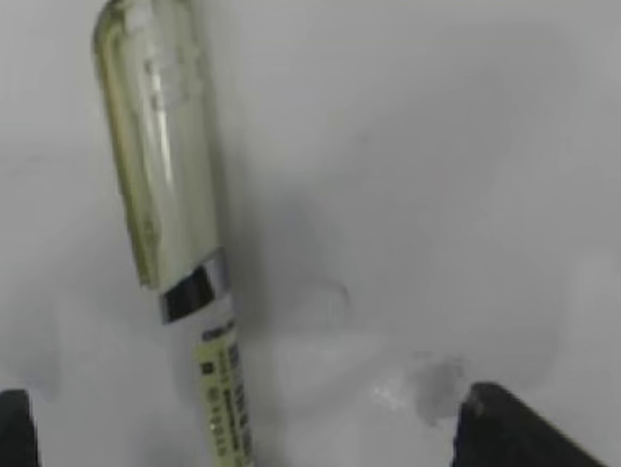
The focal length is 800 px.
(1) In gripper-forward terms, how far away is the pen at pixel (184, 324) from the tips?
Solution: 9 millimetres
